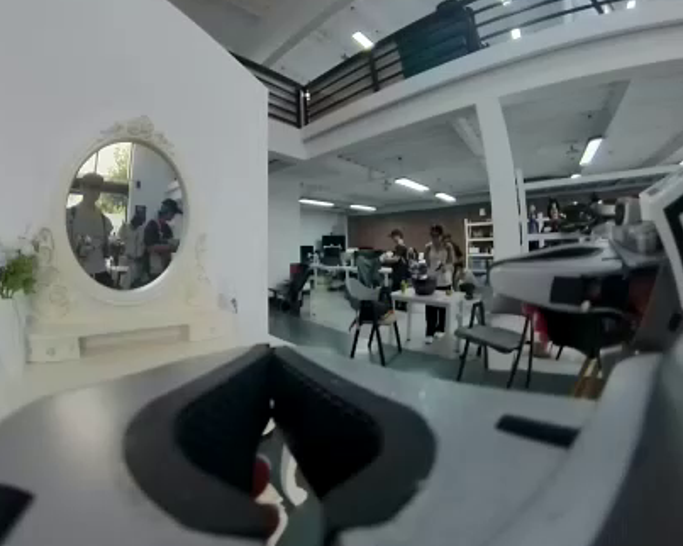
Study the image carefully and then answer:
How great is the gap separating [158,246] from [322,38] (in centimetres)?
557.1

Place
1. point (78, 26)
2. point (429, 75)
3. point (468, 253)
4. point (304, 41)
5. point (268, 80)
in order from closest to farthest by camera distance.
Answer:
point (78, 26)
point (429, 75)
point (268, 80)
point (304, 41)
point (468, 253)

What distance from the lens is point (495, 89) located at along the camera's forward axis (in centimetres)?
184.8

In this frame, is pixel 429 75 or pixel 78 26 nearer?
pixel 78 26

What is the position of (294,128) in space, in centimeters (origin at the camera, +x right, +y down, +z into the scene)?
(-60.4, -204.1, 318.7)

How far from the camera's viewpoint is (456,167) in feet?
15.362

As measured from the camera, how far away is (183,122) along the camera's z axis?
2.595 ft

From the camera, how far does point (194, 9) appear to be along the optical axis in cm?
252.5

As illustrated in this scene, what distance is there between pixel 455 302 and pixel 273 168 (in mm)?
3323

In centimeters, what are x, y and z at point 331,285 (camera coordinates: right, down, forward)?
(-20.7, 27.1, 549.7)

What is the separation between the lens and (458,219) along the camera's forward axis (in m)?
5.662

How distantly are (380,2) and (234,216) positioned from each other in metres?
5.300

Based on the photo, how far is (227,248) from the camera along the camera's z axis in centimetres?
105.2

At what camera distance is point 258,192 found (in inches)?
46.63

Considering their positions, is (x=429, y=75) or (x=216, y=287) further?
(x=429, y=75)

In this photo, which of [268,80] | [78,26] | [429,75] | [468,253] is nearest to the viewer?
[78,26]

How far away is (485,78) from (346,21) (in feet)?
12.512

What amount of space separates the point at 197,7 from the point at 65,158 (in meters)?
5.065

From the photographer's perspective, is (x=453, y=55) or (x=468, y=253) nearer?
(x=453, y=55)

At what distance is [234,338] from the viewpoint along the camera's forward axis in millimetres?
1019

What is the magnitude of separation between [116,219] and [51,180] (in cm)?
26.7

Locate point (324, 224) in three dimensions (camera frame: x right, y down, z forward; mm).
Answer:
(-331, -988, 5228)

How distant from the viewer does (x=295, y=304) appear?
14.152 feet
